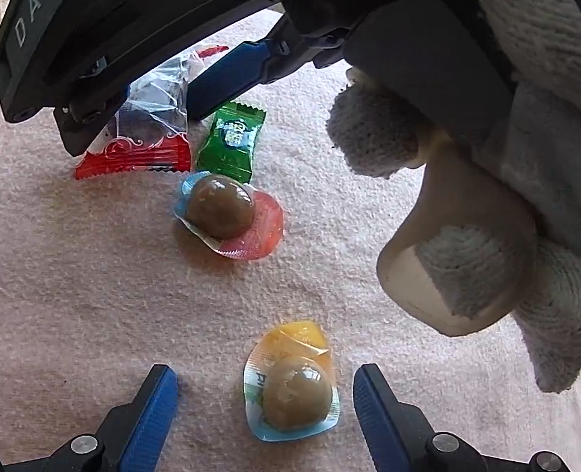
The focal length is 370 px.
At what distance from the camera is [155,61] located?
8.2 centimetres

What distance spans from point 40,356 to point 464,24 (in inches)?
6.02

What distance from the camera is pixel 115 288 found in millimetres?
128

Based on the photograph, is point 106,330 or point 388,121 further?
point 106,330

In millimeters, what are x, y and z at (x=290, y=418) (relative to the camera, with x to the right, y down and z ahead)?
(1, 64, 119)

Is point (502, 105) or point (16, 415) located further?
point (16, 415)

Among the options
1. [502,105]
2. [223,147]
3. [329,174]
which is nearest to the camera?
[502,105]

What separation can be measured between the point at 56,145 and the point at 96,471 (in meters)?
0.139

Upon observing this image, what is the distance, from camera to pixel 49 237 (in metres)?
0.124

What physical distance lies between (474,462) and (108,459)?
0.276ft

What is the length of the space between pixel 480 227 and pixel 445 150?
19mm

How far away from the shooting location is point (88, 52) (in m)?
0.065

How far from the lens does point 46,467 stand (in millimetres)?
56

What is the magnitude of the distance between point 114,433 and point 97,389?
0.042m

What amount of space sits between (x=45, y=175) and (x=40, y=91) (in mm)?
85

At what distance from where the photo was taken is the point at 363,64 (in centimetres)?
6.8

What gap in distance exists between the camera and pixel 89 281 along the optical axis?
125mm

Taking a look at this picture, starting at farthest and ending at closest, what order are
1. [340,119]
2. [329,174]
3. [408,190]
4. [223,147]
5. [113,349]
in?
1. [408,190]
2. [329,174]
3. [223,147]
4. [113,349]
5. [340,119]

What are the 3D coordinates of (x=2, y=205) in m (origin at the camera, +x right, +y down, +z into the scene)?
(-0.119, -0.016, 0.120)

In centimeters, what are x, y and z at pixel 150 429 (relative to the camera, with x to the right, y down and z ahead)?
(-3.7, 5.1, 8.4)

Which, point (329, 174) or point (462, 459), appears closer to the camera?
point (462, 459)

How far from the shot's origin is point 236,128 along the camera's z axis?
6.65 inches

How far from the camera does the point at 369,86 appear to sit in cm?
7.4
